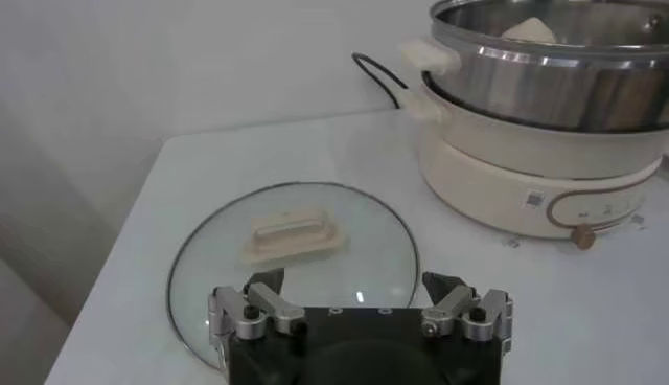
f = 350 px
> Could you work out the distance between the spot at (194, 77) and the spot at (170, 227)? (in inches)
about 11.4 inches
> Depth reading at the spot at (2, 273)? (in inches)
about 23.5 inches
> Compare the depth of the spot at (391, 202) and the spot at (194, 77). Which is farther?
the spot at (194, 77)
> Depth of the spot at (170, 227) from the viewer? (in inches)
about 18.2 inches
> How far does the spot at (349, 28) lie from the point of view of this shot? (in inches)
about 23.2 inches
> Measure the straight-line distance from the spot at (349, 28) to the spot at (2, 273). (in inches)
about 29.1 inches
